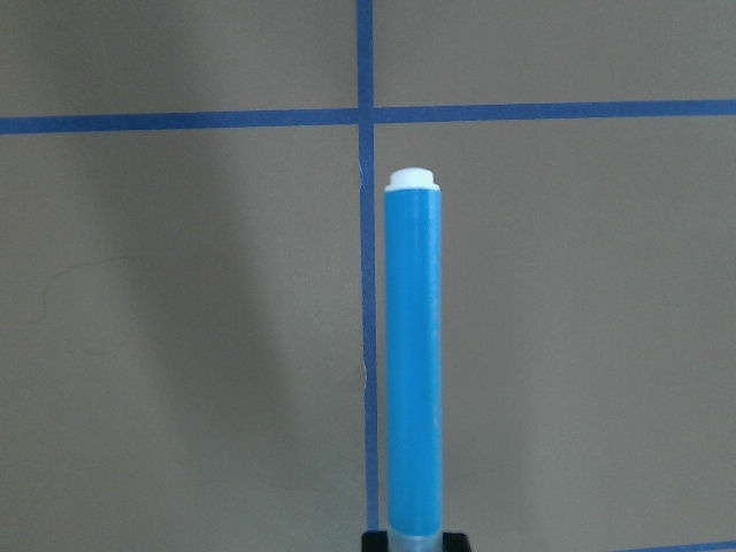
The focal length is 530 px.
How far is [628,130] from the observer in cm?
35.8

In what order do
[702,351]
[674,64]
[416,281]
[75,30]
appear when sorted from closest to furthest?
[416,281]
[75,30]
[674,64]
[702,351]

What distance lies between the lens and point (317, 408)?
1.365 feet

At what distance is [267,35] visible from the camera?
32.4 cm

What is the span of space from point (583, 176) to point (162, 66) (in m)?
0.28

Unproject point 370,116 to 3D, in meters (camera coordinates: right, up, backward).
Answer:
(0.002, 0.102, -0.344)

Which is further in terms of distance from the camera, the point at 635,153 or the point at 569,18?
the point at 635,153

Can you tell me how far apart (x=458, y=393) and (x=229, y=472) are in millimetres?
196

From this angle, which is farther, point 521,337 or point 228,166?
point 521,337

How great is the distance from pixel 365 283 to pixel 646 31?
0.808ft

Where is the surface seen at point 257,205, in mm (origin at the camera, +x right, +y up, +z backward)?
(-75, 47, -359)

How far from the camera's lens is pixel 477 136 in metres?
0.35

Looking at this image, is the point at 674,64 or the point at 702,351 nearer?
the point at 674,64

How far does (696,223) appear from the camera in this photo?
0.38 metres

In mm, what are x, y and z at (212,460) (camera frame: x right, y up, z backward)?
(-125, -150, -426)

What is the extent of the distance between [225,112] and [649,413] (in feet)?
1.32

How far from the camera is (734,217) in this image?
0.38 m

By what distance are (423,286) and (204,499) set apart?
0.39 meters

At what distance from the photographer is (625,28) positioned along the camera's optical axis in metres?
0.34

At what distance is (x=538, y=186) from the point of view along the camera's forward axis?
0.37 meters

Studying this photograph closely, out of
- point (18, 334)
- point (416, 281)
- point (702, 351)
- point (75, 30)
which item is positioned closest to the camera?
point (416, 281)

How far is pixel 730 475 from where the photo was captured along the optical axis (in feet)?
1.53

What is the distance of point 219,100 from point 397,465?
271 millimetres
